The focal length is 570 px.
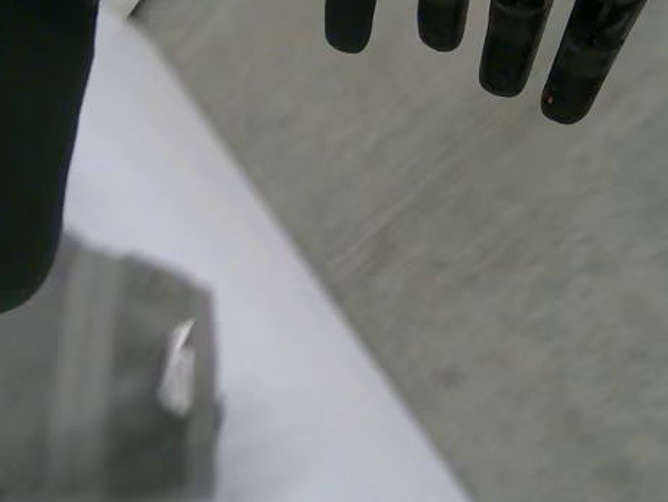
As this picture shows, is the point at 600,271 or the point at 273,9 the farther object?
the point at 273,9

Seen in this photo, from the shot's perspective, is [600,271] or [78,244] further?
[600,271]

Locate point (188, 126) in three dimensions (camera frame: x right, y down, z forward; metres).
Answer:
(-0.212, -0.181, 0.823)

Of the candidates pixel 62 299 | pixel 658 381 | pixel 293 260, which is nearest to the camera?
pixel 62 299

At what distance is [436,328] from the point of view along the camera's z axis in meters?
0.71

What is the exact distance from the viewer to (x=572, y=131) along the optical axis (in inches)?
25.14

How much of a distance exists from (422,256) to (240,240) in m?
0.23

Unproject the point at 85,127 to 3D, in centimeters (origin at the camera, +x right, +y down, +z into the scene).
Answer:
(-27.3, -13.6, 61.9)

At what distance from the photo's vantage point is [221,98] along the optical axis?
0.88 meters

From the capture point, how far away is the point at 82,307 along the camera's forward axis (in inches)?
15.43

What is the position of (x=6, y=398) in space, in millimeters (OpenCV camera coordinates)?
(-183, 83, 314)

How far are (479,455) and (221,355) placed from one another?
0.36m

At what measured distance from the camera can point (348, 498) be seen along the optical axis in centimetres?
51.3

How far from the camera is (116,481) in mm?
330

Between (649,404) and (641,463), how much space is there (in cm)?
6.4

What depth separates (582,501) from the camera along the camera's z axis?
630mm

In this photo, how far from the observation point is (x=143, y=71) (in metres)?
0.84

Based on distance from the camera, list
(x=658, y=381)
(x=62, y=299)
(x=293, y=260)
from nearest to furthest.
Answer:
(x=62, y=299)
(x=658, y=381)
(x=293, y=260)

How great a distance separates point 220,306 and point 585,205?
16.23 inches

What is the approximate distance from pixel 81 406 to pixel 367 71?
0.57 metres

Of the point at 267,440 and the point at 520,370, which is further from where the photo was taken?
the point at 520,370

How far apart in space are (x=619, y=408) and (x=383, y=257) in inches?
12.68

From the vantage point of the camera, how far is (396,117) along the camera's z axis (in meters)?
0.74
